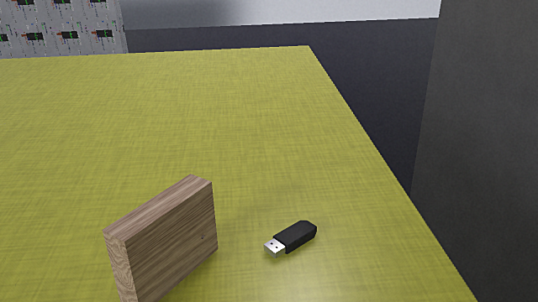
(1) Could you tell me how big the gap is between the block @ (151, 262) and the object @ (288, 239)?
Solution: 39 mm
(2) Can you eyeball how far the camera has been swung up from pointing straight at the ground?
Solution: 62 degrees
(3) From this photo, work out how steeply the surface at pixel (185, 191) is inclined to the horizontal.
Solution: 0 degrees
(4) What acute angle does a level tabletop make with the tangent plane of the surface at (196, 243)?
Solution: 90 degrees
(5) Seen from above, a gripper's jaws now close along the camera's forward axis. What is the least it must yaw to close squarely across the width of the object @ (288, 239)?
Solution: 41 degrees
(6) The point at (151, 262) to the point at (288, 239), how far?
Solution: 115 mm
